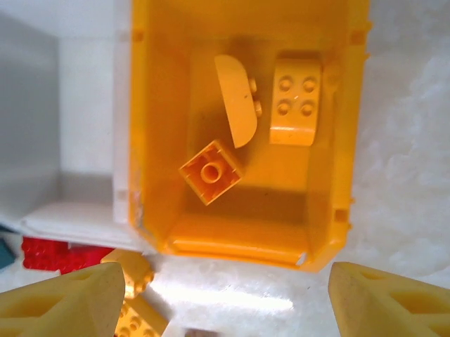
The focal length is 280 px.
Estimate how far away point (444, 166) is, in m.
0.202
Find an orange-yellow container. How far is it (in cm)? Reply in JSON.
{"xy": [283, 217], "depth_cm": 22.4}
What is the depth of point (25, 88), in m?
0.211
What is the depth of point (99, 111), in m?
0.240
